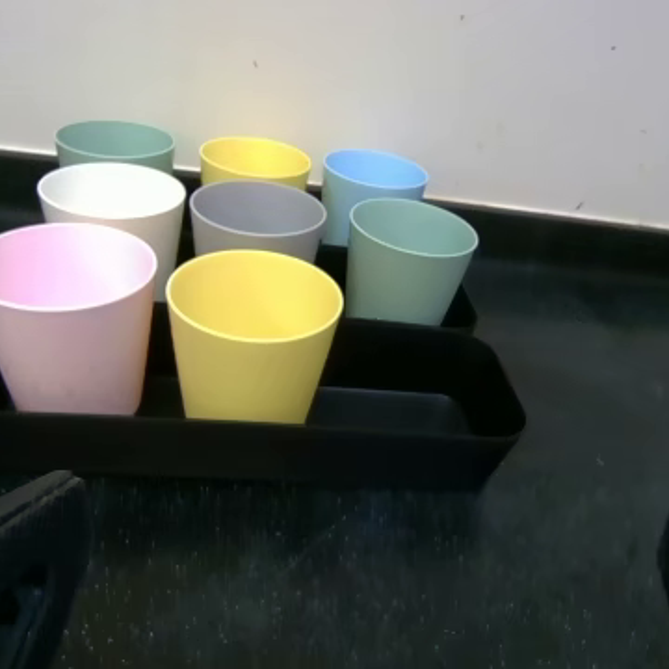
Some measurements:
Estimate the camera's range to the yellow cup @ (255,303). Use cm. 29.4 cm
Ignore everything else; how wide is the yellow cup @ (255,303) in cm? 6.6 cm
Which of the pale green cup @ (391,281) and the pink cup @ (62,275) is at the greater distance from the camera? the pale green cup
